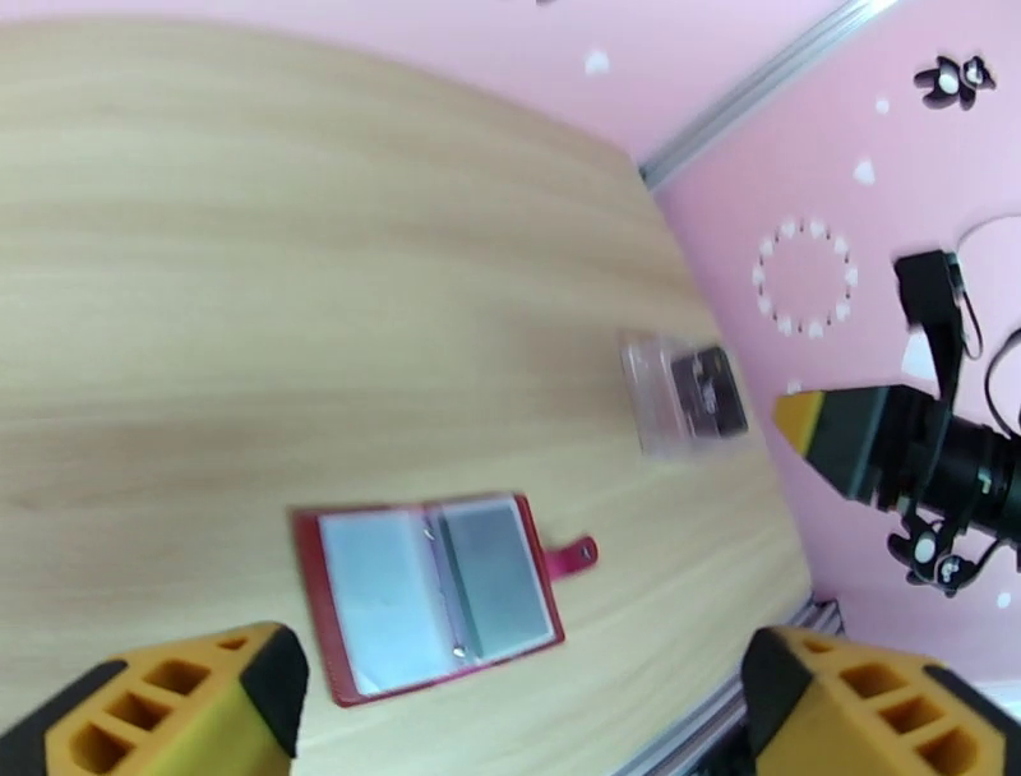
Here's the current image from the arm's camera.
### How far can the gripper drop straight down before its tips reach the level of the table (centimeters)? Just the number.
19.2

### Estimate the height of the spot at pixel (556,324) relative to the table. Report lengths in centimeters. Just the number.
0.0

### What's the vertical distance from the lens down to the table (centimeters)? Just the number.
27.2

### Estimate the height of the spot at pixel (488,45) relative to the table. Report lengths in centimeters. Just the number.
6.0

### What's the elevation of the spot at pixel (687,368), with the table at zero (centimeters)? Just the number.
3.9

